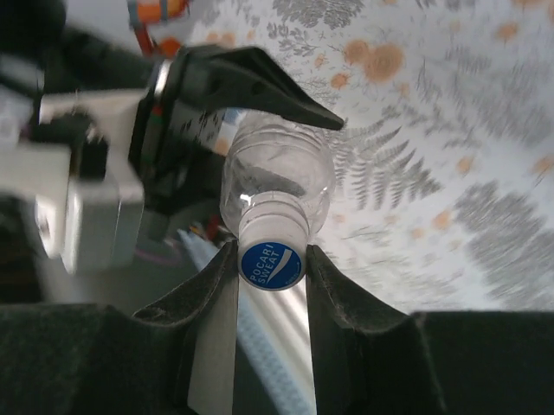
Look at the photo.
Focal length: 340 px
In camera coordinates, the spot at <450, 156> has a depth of 341 millimetres.
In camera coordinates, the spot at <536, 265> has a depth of 291 millimetres.
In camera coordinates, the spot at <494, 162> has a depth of 318 millimetres.
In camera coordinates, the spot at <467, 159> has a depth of 332 millimetres.
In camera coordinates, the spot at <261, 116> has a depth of 215 millimetres.
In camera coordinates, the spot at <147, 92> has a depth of 187 millimetres.
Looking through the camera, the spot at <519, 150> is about 307 millimetres away.
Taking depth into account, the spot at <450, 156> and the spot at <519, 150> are 58 millimetres apart.
